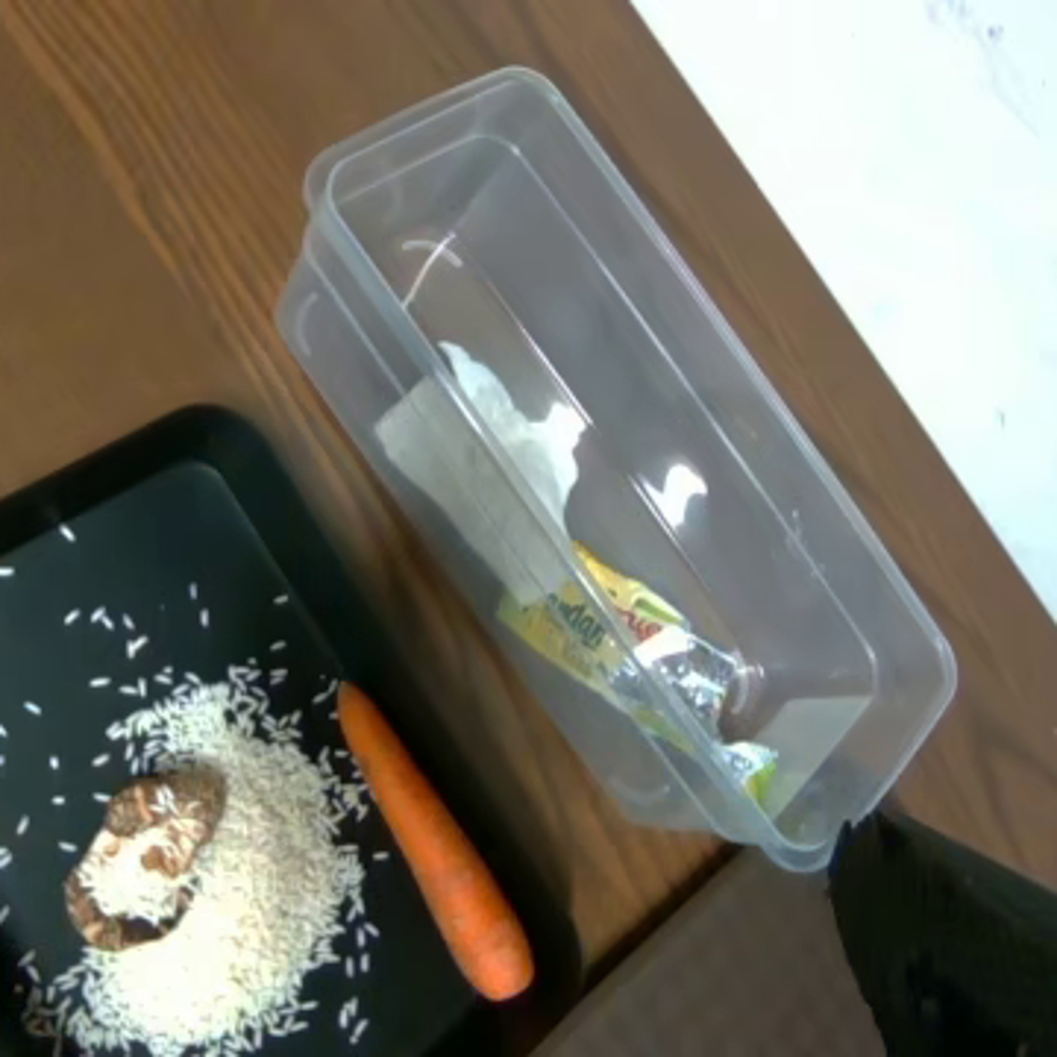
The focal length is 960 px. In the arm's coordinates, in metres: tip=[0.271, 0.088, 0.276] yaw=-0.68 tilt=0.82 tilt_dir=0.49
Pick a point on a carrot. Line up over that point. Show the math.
Carrot: pixel (477, 920)
Spot straight below the gripper: (77, 819)
Error right in the picture ≈ 0.148 m
Error up in the picture ≈ -0.036 m
Picture right, in the arm's axes = (cos(yaw), sin(yaw)) = (cos(-0.68), sin(-0.68)) = (0.778, -0.629)
Picture up, in the arm's axes = (-sin(yaw), cos(yaw)) = (0.629, 0.778)
Move = error right * picture right + error up * picture up = 0.148 * (0.778, -0.629) + (-0.036) * (0.629, 0.778) = (0.092, -0.121) m
Goal = tip + move = (0.271, 0.088) + (0.092, -0.121) = (0.363, -0.033) m
Distance to move = sqrt(0.092^2 + (-0.121)^2) = 0.152 m
Already lined up (within 0.02 m)? 0.152 >= 0.02, so no
